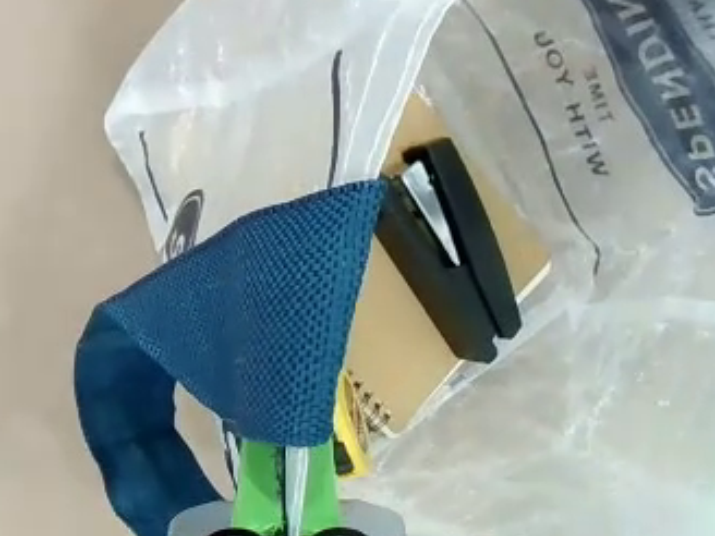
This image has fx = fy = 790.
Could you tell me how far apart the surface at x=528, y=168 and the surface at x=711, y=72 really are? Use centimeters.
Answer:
About 13.1cm
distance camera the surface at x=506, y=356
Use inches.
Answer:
About 16.3in
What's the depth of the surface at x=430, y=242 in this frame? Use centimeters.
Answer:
About 39.4cm
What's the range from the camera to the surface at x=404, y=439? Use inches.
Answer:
About 16.2in
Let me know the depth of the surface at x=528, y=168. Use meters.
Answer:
About 0.410m
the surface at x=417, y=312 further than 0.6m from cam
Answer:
No
